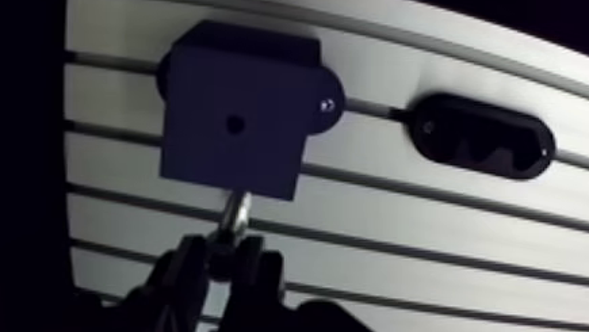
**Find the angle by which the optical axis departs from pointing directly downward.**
25°.

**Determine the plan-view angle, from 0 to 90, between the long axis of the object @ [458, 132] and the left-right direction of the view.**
4°.

